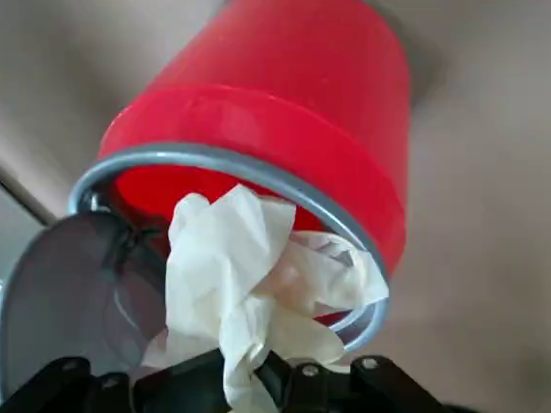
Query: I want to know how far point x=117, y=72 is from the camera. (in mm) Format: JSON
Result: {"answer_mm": 367}
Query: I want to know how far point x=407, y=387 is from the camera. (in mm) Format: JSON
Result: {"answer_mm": 94}
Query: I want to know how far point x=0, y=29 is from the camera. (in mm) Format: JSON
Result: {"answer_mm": 365}
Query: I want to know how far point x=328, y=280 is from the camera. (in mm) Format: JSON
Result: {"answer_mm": 147}
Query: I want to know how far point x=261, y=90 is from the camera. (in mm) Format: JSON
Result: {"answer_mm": 153}
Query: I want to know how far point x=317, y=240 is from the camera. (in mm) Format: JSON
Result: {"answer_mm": 146}
